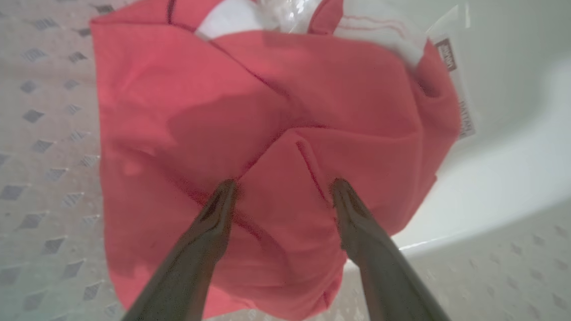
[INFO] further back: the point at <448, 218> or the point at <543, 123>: The point at <448, 218>.
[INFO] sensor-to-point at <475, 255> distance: 15.9cm.
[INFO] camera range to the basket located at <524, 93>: 12.0cm.
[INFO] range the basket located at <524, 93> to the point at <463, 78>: 3.2cm.
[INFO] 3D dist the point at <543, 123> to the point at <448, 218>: 7.3cm.
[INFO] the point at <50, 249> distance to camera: 11.3cm.
